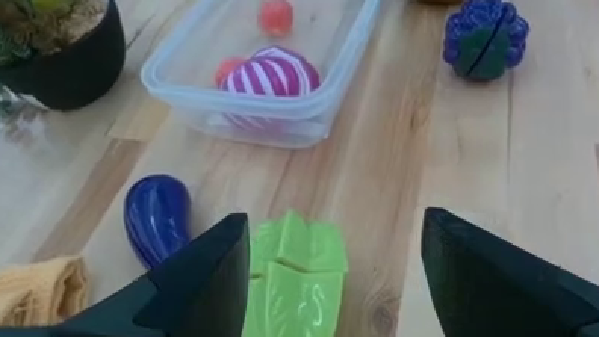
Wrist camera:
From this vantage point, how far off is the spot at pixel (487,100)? 30.2 centimetres
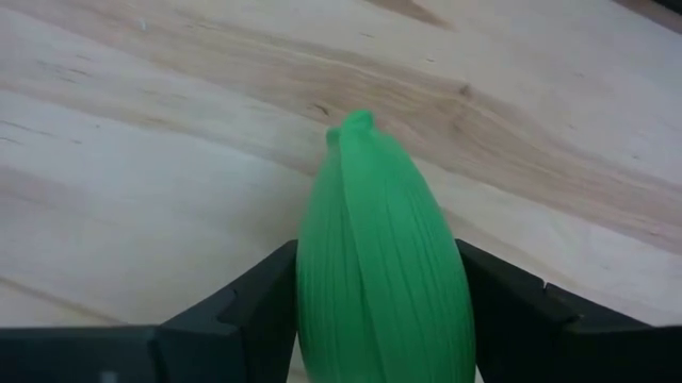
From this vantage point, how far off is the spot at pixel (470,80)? 12.6 centimetres
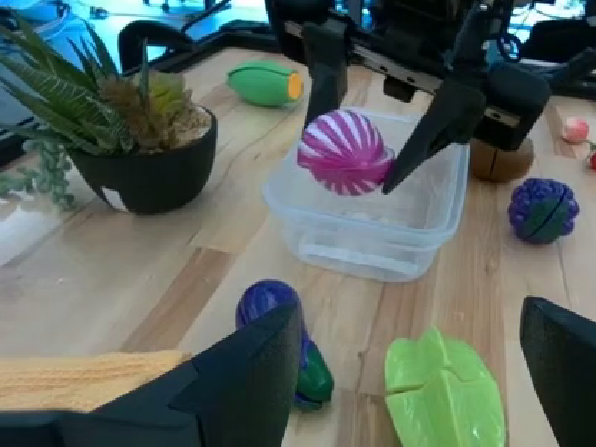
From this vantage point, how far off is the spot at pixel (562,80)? 61.7 centimetres
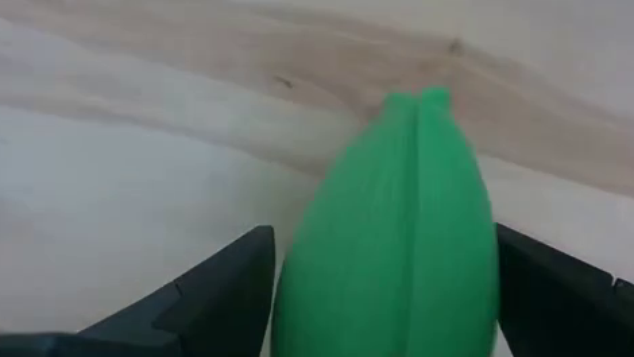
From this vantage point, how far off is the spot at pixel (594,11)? 13.6 centimetres
